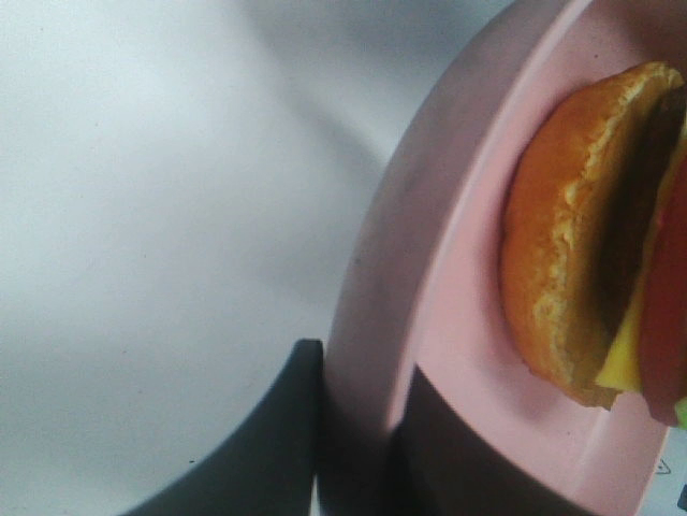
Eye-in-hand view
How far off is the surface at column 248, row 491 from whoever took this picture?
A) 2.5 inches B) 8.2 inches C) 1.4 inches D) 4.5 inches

A)

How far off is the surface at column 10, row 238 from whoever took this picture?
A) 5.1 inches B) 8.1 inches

B)

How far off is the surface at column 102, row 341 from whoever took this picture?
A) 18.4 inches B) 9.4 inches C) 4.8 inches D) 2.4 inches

B)

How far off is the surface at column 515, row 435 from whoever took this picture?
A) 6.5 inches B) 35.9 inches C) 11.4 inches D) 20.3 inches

A)

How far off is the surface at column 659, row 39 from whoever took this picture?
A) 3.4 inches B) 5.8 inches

B)

